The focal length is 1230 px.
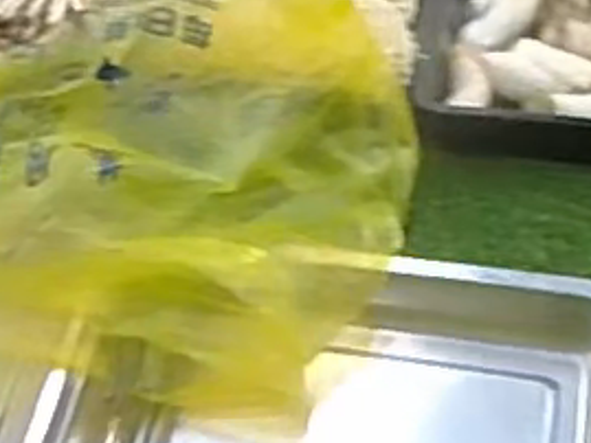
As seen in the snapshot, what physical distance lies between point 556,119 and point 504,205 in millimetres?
105

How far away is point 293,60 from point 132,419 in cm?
29.1

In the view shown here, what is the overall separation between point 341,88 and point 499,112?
158 mm

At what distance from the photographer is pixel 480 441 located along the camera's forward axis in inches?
35.17

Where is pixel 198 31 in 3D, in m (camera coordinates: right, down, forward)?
(-0.073, -0.144, 0.928)

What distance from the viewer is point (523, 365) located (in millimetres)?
918

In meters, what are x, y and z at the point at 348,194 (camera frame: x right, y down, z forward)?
(0.040, -0.021, 0.937)

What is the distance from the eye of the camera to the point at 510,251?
0.943 metres

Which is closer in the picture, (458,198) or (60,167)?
(60,167)

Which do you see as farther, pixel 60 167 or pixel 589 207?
pixel 589 207

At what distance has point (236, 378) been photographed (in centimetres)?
86.5

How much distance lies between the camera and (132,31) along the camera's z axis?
960 mm

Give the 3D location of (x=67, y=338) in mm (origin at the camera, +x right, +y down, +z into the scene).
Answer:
(-162, 83, 877)

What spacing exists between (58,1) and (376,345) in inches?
17.53

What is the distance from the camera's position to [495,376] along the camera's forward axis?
3.026 feet

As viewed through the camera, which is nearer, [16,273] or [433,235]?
[16,273]

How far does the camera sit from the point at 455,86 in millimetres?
1069

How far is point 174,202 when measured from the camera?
87.5 centimetres

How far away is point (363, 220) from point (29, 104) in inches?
10.67

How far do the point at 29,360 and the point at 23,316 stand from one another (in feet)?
0.135

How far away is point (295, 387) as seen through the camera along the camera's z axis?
880mm
